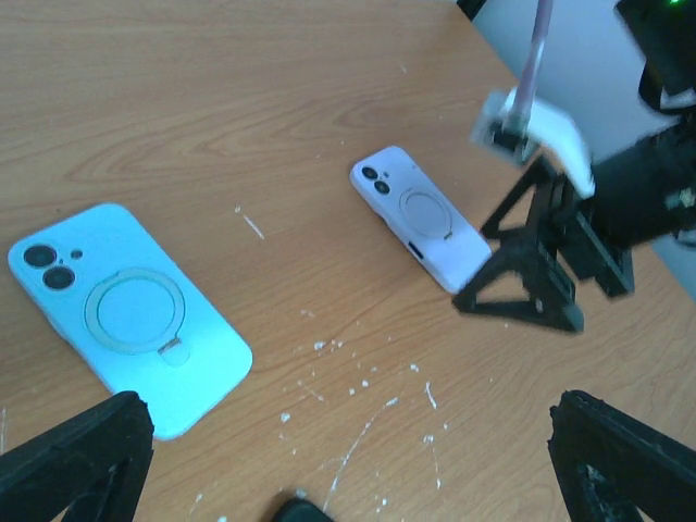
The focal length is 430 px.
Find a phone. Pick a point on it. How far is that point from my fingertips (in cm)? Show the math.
Where the fingertips would meet: pixel (350, 418), depth ~ 9.5 cm
Phone: pixel (114, 296), depth ~ 26.1 cm
Forward = object depth - fingertip depth = 26.1 - 9.5 = 16.6 cm
Right of the fingertips ~ -14.3 cm
Down from the fingertips ~ -1.4 cm
Distance = sqrt(forward**2 + right**2 + down**2) = sqrt(16.6**2 + (-14.3)**2 + (-1.4)**2) = 22.0 cm
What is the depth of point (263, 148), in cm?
37.6
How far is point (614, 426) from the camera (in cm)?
7.3
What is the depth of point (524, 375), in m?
0.374
